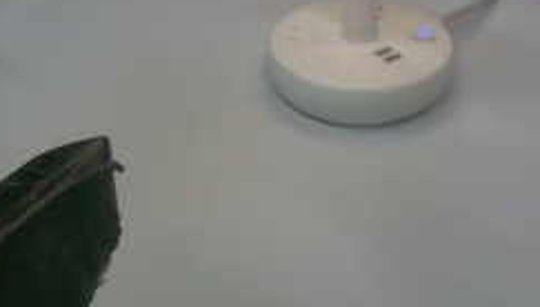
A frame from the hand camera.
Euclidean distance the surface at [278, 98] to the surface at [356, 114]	0.059 metres
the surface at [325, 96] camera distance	0.268 metres
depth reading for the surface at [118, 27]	0.388 metres
